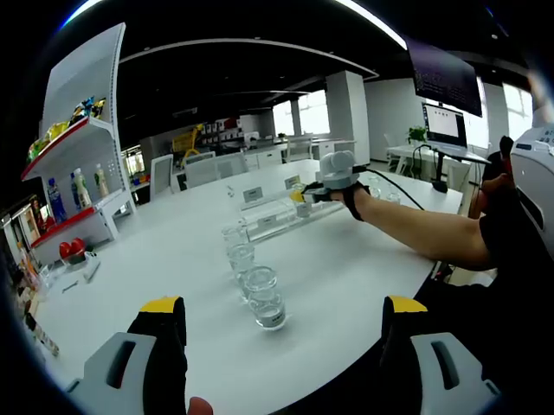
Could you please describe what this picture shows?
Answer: A wide-angle view of a bright indoor workspace shows a white table with clear glasses on it, a shelf of goods to the left, and a person's arm reaching in from the right with a device on the hand.
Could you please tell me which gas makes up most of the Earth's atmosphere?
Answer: Nitrogen
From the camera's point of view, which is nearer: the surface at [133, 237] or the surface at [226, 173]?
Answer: The surface at [133, 237].
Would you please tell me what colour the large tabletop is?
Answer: The large tabletop is white.
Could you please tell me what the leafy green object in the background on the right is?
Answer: It is a plant.
